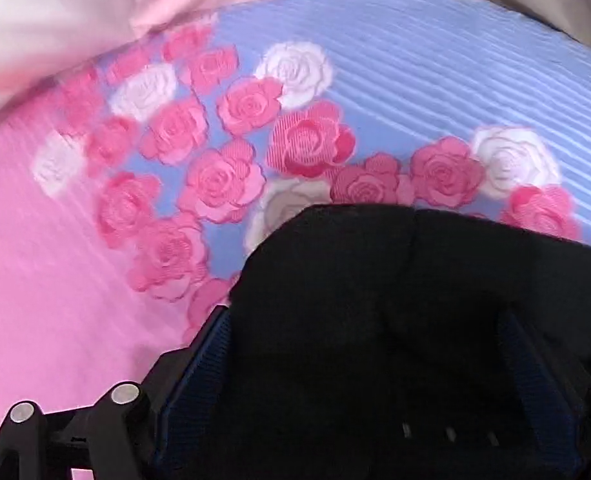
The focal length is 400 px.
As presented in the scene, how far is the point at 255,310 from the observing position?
4.31 inches

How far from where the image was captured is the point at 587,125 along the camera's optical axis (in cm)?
11.4

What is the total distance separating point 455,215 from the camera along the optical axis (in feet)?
0.34

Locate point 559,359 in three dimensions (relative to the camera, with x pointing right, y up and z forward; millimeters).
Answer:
(59, -29, 74)

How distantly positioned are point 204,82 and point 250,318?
91 mm

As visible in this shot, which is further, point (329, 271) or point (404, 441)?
point (329, 271)

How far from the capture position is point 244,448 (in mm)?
94

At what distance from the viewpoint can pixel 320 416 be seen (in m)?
0.10

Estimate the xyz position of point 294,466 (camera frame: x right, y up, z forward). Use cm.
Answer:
(-0.3, -5.7, 8.9)

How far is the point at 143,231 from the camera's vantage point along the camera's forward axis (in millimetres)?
121

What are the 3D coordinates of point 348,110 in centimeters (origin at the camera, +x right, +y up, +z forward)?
(1.7, 4.4, 13.0)

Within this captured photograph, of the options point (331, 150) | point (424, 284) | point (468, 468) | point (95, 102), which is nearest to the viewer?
point (468, 468)

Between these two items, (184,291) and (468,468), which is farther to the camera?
(184,291)

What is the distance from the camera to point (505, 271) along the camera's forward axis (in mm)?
98

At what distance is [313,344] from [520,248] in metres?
0.06

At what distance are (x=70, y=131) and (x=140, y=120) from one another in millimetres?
37

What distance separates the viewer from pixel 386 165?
119 millimetres

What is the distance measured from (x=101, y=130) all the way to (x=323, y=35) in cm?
9.8

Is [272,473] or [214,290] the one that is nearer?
[272,473]

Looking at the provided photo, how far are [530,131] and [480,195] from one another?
0.04 metres

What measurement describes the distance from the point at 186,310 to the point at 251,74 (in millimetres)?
89

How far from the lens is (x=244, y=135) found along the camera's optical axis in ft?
0.43

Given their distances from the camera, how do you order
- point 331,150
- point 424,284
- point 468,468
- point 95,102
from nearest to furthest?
point 468,468
point 424,284
point 331,150
point 95,102
